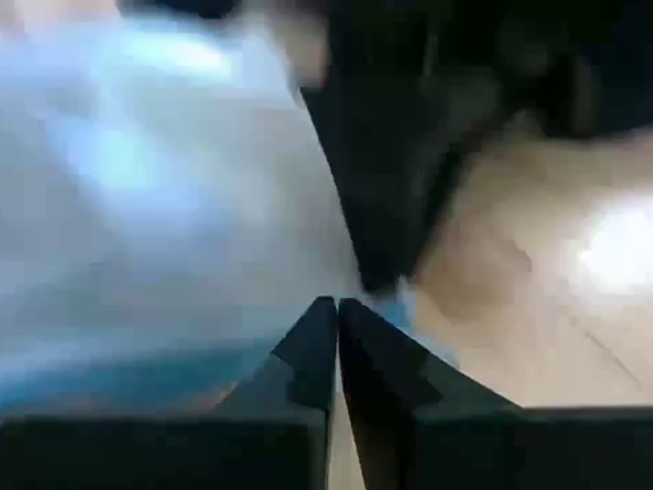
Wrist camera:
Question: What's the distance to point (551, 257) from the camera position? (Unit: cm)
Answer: ~19.8 cm.

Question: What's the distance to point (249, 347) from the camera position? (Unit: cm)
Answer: ~17.1 cm.

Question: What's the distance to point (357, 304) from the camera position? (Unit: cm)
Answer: ~10.2 cm.

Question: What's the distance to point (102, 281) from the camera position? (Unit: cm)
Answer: ~18.9 cm.

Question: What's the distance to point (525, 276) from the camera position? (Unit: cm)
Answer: ~19.2 cm.

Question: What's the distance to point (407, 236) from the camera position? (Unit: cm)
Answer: ~16.3 cm.

